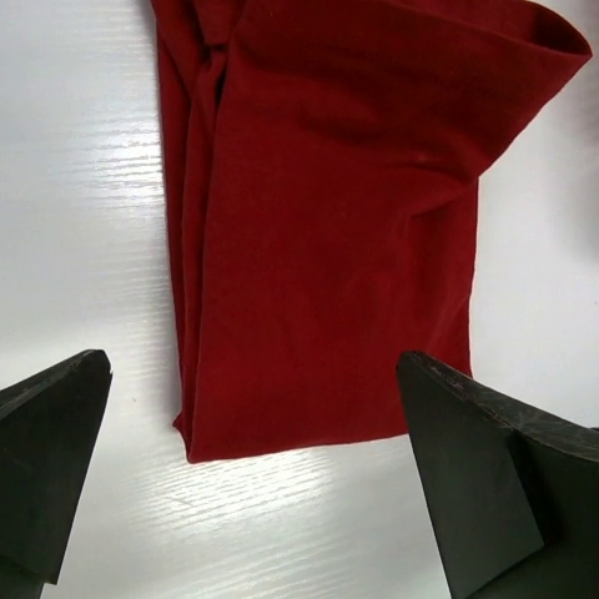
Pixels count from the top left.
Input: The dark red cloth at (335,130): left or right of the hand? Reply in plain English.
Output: Right, I think.
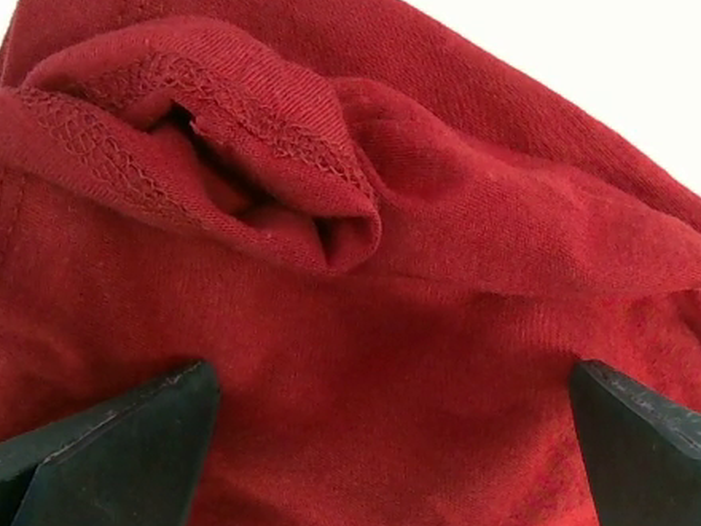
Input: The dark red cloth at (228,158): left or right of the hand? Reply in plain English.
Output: Left, I think.
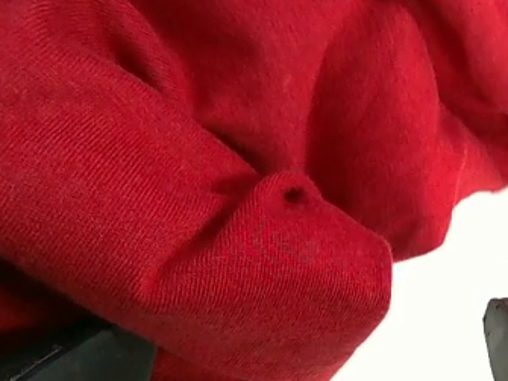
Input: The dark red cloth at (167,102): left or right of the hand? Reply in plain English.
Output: Left, I think.
